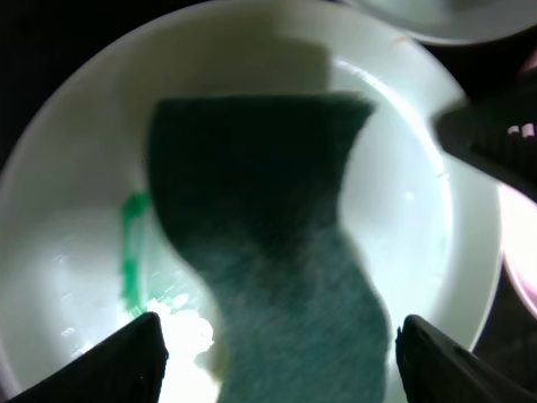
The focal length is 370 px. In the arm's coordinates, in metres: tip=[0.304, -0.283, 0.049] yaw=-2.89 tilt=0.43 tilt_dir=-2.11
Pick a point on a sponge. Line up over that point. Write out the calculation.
Sponge: at (269, 226)
Going straight down, the gripper lands at: (256, 300)
Error right in the picture ≈ 0.004 m
Error up in the picture ≈ 0.024 m
Picture right, in the arm's axes = (cos(yaw), sin(yaw)) = (cos(-2.89), sin(-2.89)) = (-0.969, -0.249)
Picture up, in the arm's axes = (-sin(yaw), cos(yaw)) = (0.249, -0.969)
Move = error right * picture right + error up * picture up = 0.004 * (-0.969, -0.249) + 0.024 * (0.249, -0.969) = (0.002, -0.024) m
New position = tip + move = (0.304, -0.283) + (0.002, -0.024) = (0.306, -0.307) m
Distance to move = sqrt(0.002^2 + (-0.024)^2) = 0.024 m
Lined up already (within 0.02 m)? 0.024 >= 0.02, so no
